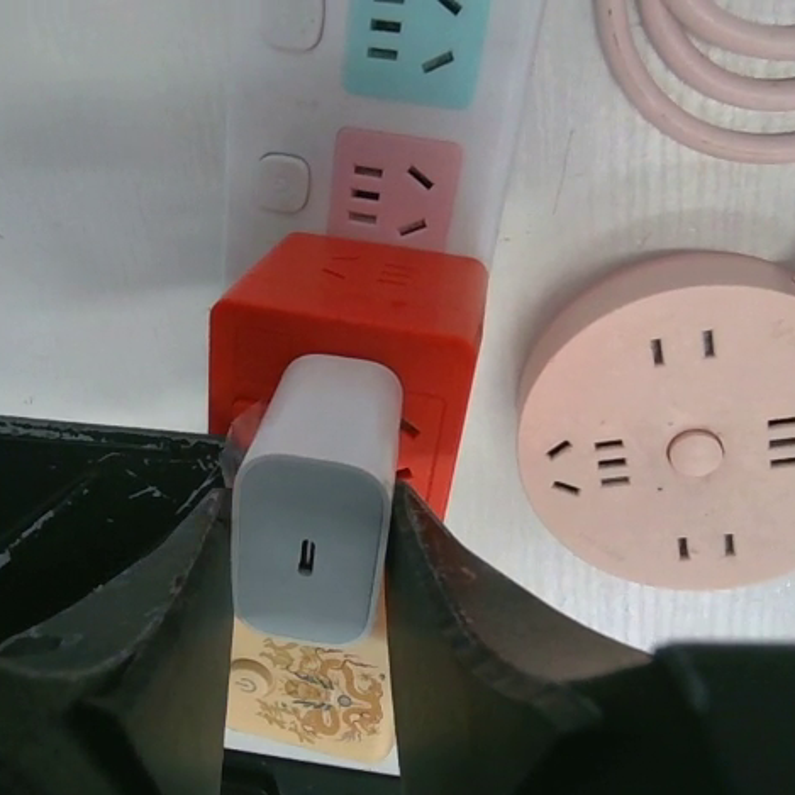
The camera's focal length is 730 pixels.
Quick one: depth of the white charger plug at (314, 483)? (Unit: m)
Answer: 0.123 m.
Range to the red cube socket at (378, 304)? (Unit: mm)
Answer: 163 mm.
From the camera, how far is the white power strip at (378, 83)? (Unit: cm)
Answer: 18.7 cm.
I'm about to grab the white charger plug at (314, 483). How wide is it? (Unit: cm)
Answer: 2.7 cm.
